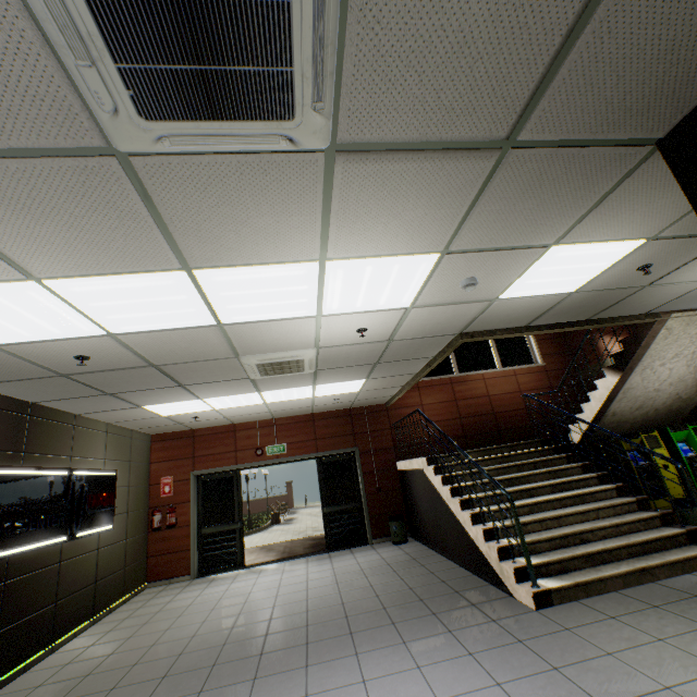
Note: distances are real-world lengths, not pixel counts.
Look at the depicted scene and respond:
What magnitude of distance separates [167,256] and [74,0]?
143 cm

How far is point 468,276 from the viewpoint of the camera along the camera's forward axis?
130 inches

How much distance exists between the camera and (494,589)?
454cm

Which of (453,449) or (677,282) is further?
(453,449)

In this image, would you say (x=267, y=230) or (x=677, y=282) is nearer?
(x=267, y=230)

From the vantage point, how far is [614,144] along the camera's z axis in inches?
81.2

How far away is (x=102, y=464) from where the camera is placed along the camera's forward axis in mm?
6457

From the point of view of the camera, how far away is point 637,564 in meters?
4.14

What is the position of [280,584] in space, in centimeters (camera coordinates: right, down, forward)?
(-123, 425, 629)

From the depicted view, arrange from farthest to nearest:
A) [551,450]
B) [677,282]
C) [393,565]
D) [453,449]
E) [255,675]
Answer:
[453,449] → [551,450] → [393,565] → [677,282] → [255,675]

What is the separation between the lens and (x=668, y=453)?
6.20 m

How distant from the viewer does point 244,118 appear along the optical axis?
4.96 ft

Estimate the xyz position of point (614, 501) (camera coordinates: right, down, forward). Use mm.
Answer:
(3984, 2290, 5215)

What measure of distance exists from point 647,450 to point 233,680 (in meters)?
5.96

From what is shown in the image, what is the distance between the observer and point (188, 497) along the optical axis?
8.26 metres

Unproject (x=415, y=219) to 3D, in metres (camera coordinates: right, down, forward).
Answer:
(0.46, -0.89, 2.41)

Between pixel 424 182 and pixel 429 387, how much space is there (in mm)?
8236

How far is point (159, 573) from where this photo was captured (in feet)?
25.2

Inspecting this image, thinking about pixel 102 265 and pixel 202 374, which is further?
pixel 202 374

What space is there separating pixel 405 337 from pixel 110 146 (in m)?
3.67

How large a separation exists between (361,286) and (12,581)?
5572 millimetres

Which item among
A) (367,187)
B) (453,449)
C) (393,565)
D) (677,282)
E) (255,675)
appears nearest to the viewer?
(367,187)

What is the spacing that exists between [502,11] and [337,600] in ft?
20.4
